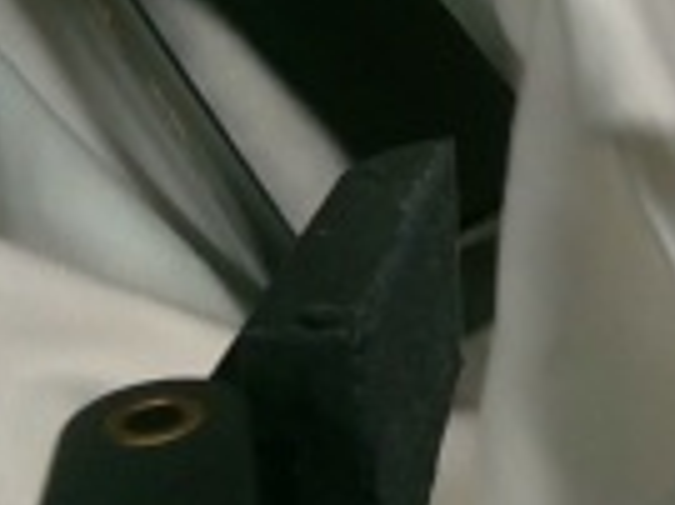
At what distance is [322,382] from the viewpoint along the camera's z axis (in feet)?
0.242

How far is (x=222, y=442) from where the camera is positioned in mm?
69

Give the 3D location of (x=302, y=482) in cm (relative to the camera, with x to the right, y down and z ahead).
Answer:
(-0.2, 1.5, 7.6)

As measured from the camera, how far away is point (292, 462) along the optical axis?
0.249 feet

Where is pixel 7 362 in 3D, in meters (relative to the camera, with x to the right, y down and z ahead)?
(-0.052, 0.017, 0.199)

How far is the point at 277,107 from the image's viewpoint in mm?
195

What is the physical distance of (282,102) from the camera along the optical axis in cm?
19.5

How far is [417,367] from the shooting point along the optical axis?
8.7cm

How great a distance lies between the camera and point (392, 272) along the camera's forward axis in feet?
0.267

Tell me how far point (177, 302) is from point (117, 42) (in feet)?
0.206

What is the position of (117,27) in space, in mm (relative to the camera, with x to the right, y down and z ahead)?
(-43, -46, 236)

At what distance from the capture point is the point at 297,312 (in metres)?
0.076

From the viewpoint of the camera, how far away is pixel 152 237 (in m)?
0.230
